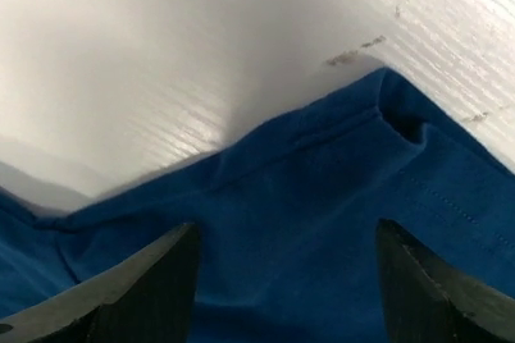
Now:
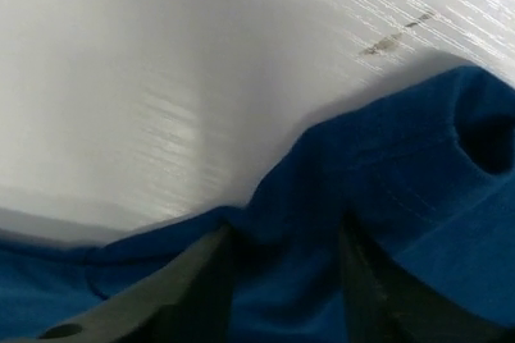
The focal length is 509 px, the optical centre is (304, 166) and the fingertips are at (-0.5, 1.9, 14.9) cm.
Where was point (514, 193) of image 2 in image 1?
[432, 194]
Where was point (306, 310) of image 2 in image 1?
[249, 283]
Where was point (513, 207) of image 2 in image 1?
[430, 208]
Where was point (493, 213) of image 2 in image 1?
[414, 210]
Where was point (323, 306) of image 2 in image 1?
[265, 279]
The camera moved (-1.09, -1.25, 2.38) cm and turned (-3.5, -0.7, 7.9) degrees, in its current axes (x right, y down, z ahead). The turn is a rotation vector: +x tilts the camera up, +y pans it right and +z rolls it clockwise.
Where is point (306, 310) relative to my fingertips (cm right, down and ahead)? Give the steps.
In image 1: (249, 283)
Lens distortion: small
Corrected for the turn = (249, 283) rotated by (3.5, 0.7, -7.9) degrees = (270, 257)
Shift in y = 257 - 310 = -53 px
Pixels from centre = 257 - 166 = 91 px
Depth = (focal length * move down - pixels from centre * move ahead) / shift = (509 * (-1.25) - 91 * 2.38) / (-53) = (-636.25 - 216.58) / (-53) = -852.83 / (-53) = 16.1 cm
Right of the camera = (x - centre x) * depth / focal length = (306 - 304) * 16.1 / 509 = 0.1 cm
Down from the camera = (y - centre y) * depth / focal length = (310 - 166) * 16.1 / 509 = 4.6 cm
From the fingertips = (right, down, depth) - fingertips = (0.1, 4.6, 16.1) - (-0.5, 1.9, 14.9) = (0.6, 2.7, 1.2) cm
Between the fingers? no
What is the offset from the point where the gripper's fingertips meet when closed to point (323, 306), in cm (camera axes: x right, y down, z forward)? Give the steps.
In image 1: (265, 279)
Lens distortion: small
Corrected for the turn = (265, 279) rotated by (3.5, 0.7, -7.9) degrees = (285, 251)
Shift in y = 251 - 306 = -55 px
Pixels from centre = 251 - 166 = 85 px
Depth = (focal length * move down - pixels from centre * move ahead) / shift = (509 * (-1.25) - 85 * 2.38) / (-55) = (-636.25 - 202.3) / (-55) = -838.55 / (-55) = 15.2 cm
Right of the camera = (x - centre x) * depth / focal length = (323 - 304) * 15.2 / 509 = 0.6 cm
Down from the camera = (y - centre y) * depth / focal length = (306 - 166) * 15.2 / 509 = 4.2 cm
From the fingertips = (right, down, depth) - fingertips = (0.6, 4.2, 15.2) - (-0.5, 1.9, 14.9) = (1.1, 2.3, 0.3) cm
Between the fingers? maybe
